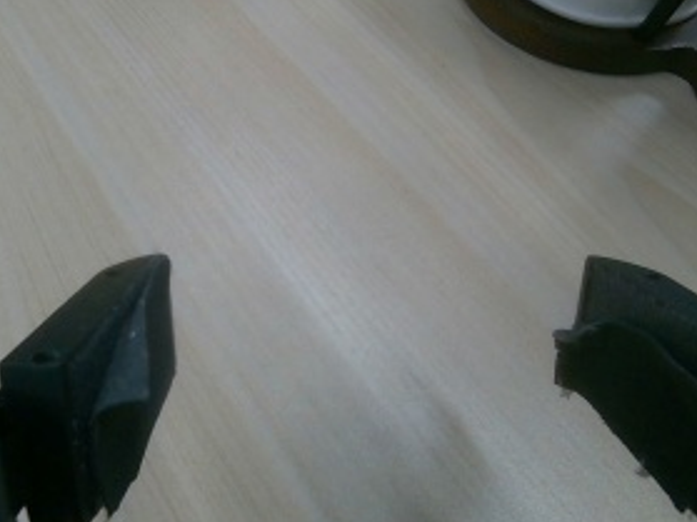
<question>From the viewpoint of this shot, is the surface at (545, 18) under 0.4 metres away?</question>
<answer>yes</answer>
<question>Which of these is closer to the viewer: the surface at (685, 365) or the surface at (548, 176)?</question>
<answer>surface at (685, 365)</answer>
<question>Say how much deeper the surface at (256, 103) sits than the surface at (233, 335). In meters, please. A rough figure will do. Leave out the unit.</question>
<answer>0.04</answer>
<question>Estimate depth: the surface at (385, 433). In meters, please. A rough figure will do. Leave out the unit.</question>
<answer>0.14</answer>
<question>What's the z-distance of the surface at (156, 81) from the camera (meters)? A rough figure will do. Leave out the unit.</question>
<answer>0.19</answer>
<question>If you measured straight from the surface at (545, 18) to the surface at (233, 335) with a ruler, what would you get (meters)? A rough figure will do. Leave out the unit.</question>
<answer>0.16</answer>
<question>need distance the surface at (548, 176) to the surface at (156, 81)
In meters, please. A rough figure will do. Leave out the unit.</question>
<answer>0.14</answer>
